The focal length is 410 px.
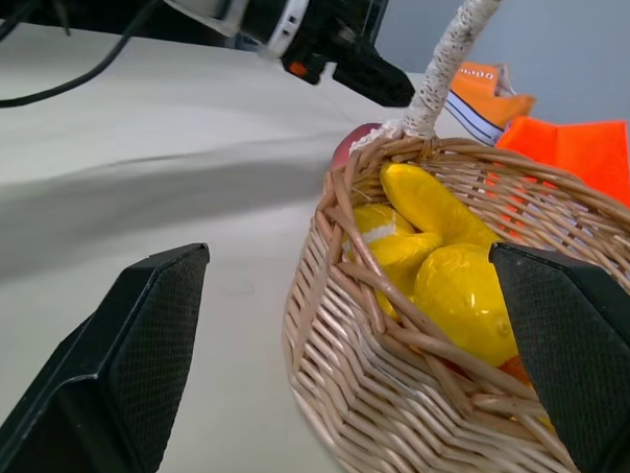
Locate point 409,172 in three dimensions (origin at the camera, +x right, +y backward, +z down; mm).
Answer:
(55, -240, -37)

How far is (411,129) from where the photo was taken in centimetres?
24.9

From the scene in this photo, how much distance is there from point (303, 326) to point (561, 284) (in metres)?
0.13

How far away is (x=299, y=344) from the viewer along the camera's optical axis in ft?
0.65

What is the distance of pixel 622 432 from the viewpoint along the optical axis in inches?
2.38

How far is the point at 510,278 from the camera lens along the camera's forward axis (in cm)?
9.5

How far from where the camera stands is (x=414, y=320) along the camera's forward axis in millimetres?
131

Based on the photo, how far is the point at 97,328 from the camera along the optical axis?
62mm

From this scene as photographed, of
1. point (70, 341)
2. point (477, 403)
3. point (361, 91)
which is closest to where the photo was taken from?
point (70, 341)

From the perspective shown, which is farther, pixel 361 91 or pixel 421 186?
pixel 361 91

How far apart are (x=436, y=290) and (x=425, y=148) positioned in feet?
0.35

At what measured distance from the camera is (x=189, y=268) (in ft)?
0.29

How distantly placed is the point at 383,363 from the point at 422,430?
30 millimetres

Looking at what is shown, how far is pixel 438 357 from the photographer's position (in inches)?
5.08

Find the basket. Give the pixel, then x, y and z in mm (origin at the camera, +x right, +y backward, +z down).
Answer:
[400,409], at (32, -151, 64)

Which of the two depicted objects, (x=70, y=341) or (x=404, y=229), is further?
(x=404, y=229)

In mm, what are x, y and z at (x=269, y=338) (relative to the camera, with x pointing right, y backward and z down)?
(-26, -234, 58)

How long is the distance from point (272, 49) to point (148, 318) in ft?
0.80
